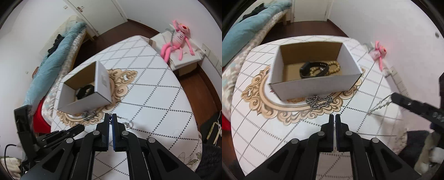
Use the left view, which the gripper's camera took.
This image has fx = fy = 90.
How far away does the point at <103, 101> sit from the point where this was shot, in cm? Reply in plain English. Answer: Looking through the camera, the point at <103, 101> is about 21.8 centimetres away.
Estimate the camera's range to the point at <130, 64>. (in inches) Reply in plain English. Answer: Seen from the camera, the point at <130, 64> lies at a depth of 10.2 inches.
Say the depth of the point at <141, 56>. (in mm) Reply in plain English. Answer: The range from the camera to the point at <141, 56> is 253 millimetres.
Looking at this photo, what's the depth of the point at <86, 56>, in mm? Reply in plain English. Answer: The range from the camera to the point at <86, 56> is 1522 millimetres.
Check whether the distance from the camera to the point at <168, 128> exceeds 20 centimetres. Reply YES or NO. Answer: NO
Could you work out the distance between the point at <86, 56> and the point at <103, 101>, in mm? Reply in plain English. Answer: The actual distance between the point at <86, 56> and the point at <103, 101> is close to 1577 millimetres.
